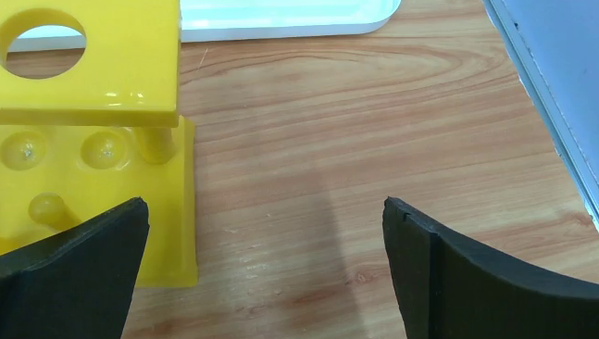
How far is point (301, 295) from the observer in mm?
182

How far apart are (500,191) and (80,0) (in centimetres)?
21.9

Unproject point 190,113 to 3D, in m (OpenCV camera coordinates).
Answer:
(-0.055, -0.028, 0.199)

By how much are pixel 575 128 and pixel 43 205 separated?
359mm

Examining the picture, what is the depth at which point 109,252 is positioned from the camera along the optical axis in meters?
0.114

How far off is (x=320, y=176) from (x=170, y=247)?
8.2 cm

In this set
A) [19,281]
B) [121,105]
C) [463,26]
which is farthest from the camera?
[463,26]

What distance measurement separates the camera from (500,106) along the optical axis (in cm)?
24.8

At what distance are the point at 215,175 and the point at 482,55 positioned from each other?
0.621 feet

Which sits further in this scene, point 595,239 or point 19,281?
point 595,239

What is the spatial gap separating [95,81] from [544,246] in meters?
0.231

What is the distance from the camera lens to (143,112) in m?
0.098

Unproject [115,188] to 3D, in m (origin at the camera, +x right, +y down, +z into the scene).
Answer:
(-0.076, 0.008, 0.161)

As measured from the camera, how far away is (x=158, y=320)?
165mm

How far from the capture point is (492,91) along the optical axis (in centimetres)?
25.1

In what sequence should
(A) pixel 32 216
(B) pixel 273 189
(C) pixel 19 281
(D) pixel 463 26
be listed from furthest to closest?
(D) pixel 463 26 > (B) pixel 273 189 > (A) pixel 32 216 > (C) pixel 19 281

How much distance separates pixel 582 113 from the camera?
31.0cm

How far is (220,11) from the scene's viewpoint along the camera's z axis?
22.0cm

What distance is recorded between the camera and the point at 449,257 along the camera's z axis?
0.093 meters

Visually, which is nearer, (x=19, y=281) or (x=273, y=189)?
(x=19, y=281)

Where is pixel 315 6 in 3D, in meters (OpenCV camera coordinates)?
(0.009, -0.097, 0.235)

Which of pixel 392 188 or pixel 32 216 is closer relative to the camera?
pixel 32 216

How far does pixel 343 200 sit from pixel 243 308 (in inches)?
2.78
